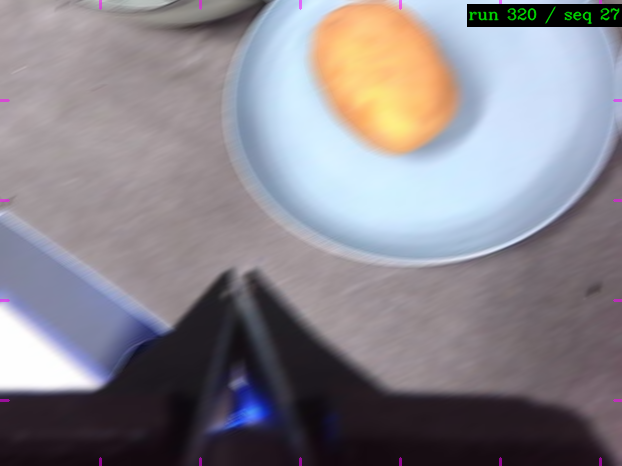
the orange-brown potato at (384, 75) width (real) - 5.8 centimeters
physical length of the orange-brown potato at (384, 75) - 8.4 centimeters
